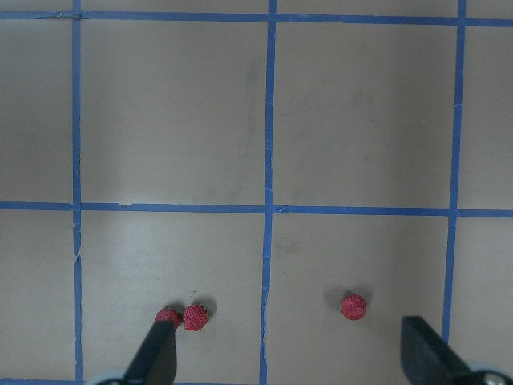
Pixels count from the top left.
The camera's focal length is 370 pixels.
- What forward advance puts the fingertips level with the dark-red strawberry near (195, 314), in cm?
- approx. 28.2 cm
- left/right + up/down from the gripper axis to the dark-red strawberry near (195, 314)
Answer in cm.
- left by 9.1 cm, down by 12.0 cm
